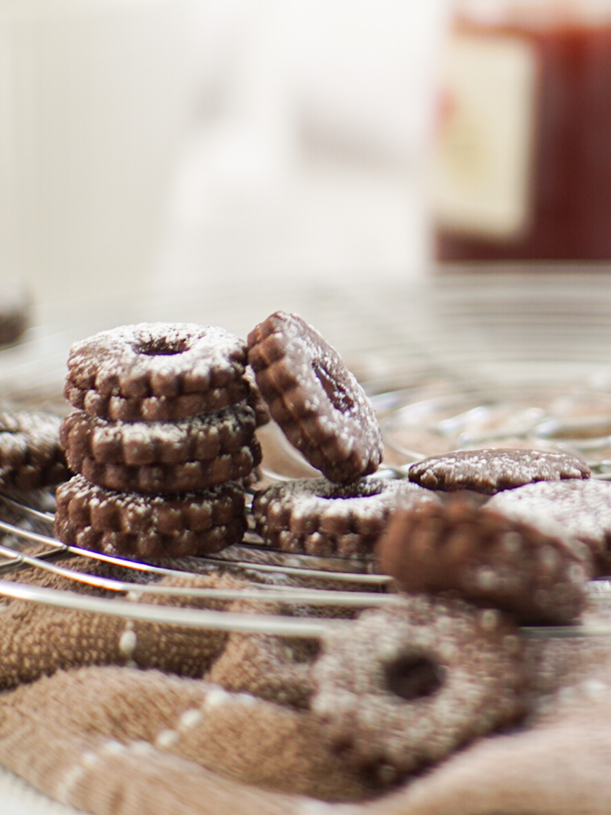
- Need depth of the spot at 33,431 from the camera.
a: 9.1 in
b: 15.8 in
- b
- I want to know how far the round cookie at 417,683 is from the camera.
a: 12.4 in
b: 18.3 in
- a
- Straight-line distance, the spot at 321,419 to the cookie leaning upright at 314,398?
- 0.2 in
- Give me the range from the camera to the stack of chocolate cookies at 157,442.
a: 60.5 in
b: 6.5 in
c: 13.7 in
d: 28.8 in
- c
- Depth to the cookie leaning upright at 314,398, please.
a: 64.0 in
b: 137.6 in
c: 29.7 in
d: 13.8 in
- d
